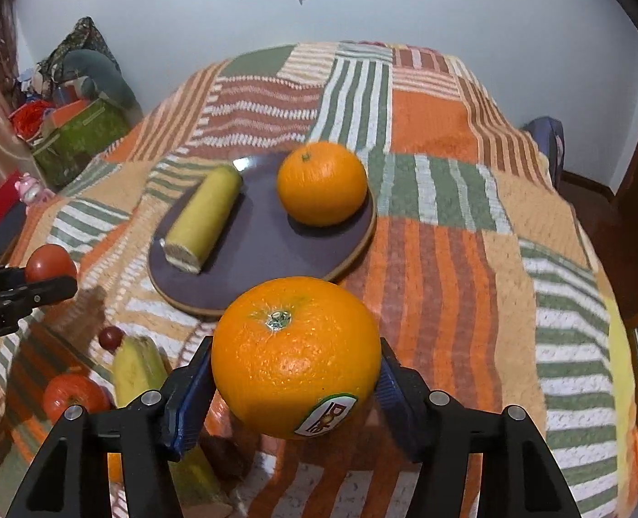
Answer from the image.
How far from the camera would you say point x=282, y=201 is (cm)? Tell me briefly. -> Somewhere near 20.3 cm.
What's the 3D distance point x=282, y=201 to point x=260, y=436 (cm)? Tell me briefly. -> Roughly 15.6 cm.
Next, the distance between point x=399, y=165 and point x=429, y=52. [cm] Tell me briefly. -> roughly 42.2 cm
is point x=260, y=436 further away than 6 cm from cam -> Yep.
camera distance: point x=95, y=191 less than point x=222, y=92? -> Yep.
how far point x=222, y=92 from point x=95, y=191
[cm] Tell me briefly. -> Close to 26.0 cm.
what is distance of point x=425, y=343 to the camera
[cm] Tell me briefly. -> Point x=425, y=343 sits about 14.9 cm away.
